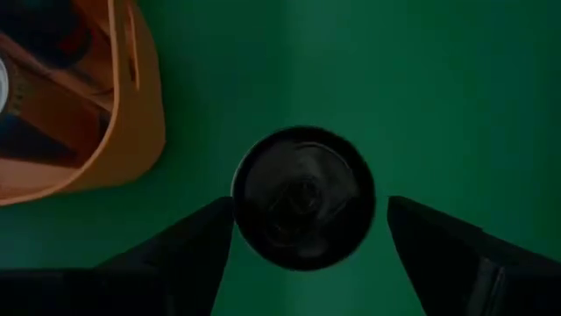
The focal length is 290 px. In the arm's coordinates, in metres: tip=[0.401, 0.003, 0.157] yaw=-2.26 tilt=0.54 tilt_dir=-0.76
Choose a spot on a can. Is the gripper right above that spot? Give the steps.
Can: at (51, 131)
Going straight down, the gripper lands at: (287, 213)
Error right in the picture ~ -0.134 m
Error up in the picture ~ 0.043 m
Picture right, in the arm's axes = (cos(yaw), sin(yaw)) = (cos(-2.26), sin(-2.26)) = (-0.636, -0.772)
Picture up, in the arm's axes = (-sin(yaw), cos(yaw)) = (0.772, -0.636)
Move = error right * picture right + error up * picture up = -0.134 * (-0.636, -0.772) + 0.043 * (0.772, -0.636) = (0.118, 0.076) m
New position = tip + move = (0.401, 0.003) + (0.118, 0.076) = (0.519, 0.079) m
Length of the move = sqrt(0.118**2 + 0.076**2) = 0.140 m
Lined up (within 0.02 m)? 0.140 >= 0.02, so no
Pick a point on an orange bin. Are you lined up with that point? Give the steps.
Orange bin: at (127, 153)
Going straight down, the gripper lands at: (287, 213)
Error right in the picture ~ -0.105 m
Error up in the picture ~ 0.036 m
Picture right, in the arm's axes = (cos(yaw), sin(yaw)) = (cos(-2.26), sin(-2.26)) = (-0.636, -0.772)
Picture up, in the arm's axes = (-sin(yaw), cos(yaw)) = (0.772, -0.636)
Move = error right * picture right + error up * picture up = -0.105 * (-0.636, -0.772) + 0.036 * (0.772, -0.636) = (0.095, 0.058) m
New position = tip + move = (0.401, 0.003) + (0.095, 0.058) = (0.496, 0.061) m
Length of the move = sqrt(0.095**2 + 0.058**2) = 0.111 m
Lined up (within 0.02 m)? 0.111 >= 0.02, so no
